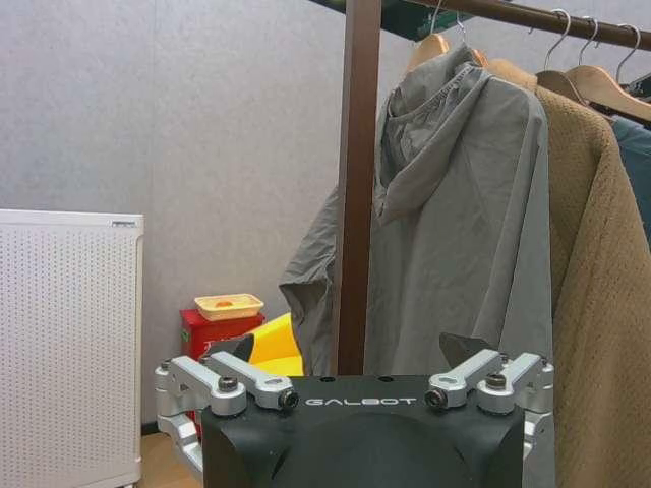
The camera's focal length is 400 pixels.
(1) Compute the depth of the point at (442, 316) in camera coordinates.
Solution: Close to 39.2 centimeters.
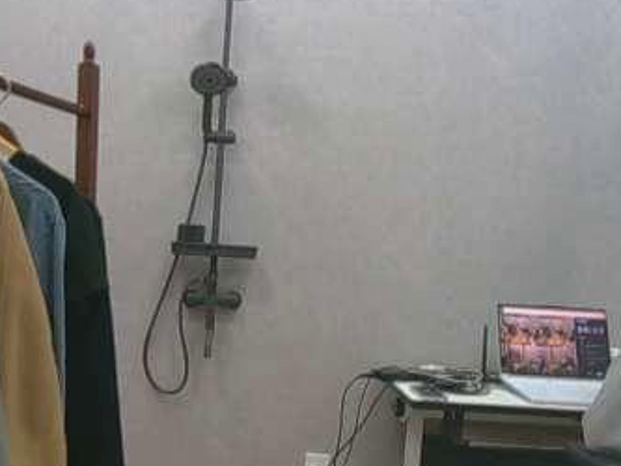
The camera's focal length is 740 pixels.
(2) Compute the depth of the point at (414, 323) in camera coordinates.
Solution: Close to 255.1 centimeters.
